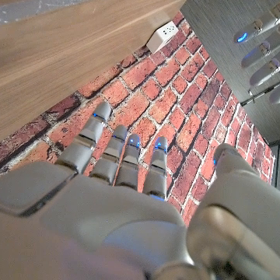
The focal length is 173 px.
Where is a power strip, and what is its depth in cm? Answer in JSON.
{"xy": [163, 35], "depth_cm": 61.5}
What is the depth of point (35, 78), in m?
0.268
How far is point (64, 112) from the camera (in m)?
0.419
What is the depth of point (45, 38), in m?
0.220
